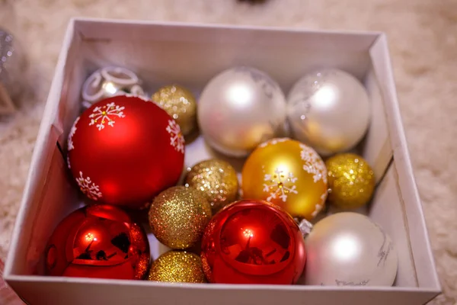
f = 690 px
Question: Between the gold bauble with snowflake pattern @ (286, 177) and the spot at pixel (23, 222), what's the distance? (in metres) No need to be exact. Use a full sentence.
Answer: A string stretched from the gold bauble with snowflake pattern @ (286, 177) to the spot at pixel (23, 222) would measure 0.17 m.

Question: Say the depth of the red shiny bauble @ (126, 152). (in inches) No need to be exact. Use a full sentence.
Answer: The distance between the lens and the red shiny bauble @ (126, 152) is 18 in.

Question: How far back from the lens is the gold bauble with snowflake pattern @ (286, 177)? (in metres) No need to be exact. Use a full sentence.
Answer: The z-distance from the camera to the gold bauble with snowflake pattern @ (286, 177) is 0.47 m.

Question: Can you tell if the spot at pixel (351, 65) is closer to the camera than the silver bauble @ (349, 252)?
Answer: Nope.

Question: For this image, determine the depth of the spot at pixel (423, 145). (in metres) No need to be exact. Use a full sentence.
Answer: The depth of the spot at pixel (423, 145) is 0.58 m.

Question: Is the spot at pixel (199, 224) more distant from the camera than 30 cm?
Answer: Yep.

